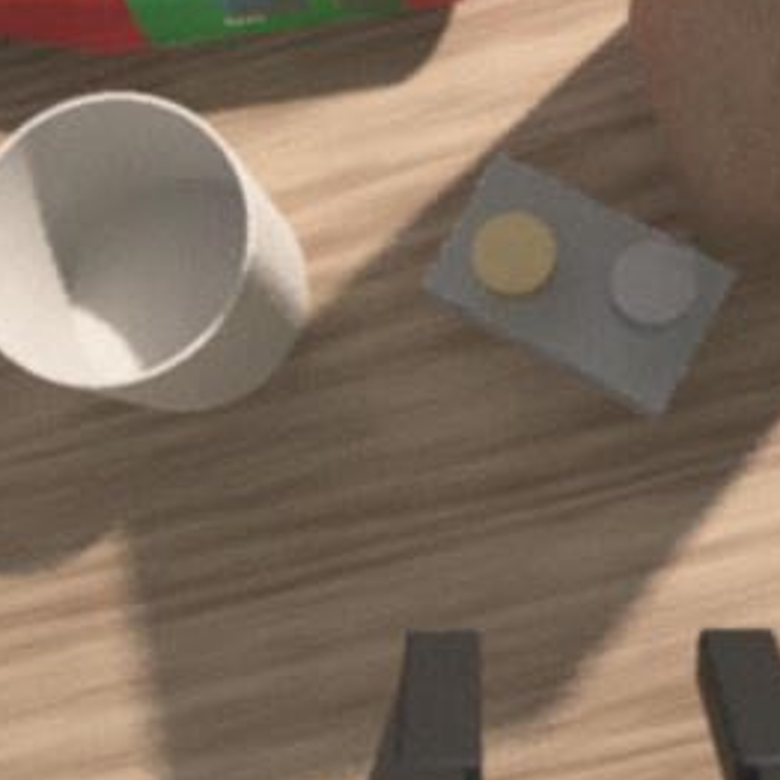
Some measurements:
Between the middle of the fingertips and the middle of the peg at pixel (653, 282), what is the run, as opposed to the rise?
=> ~3.1 inches.
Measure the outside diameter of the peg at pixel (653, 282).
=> ~0.8 inches.
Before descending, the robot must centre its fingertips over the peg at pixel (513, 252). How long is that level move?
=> ~3.3 inches.
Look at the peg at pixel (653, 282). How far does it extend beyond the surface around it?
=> ~0.5 inches.
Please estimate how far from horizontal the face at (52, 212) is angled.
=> ~89 deg.
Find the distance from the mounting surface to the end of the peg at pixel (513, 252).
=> ~0.4 inches.
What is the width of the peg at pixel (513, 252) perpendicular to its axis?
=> ~0.8 inches.
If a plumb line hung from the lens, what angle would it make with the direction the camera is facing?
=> ~12 deg.
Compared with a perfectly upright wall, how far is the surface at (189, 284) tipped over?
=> ~90 deg.
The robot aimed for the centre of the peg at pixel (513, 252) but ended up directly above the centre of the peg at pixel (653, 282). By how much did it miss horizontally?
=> ~1.4 inches.
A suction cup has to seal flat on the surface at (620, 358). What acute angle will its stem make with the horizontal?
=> ~90 deg.
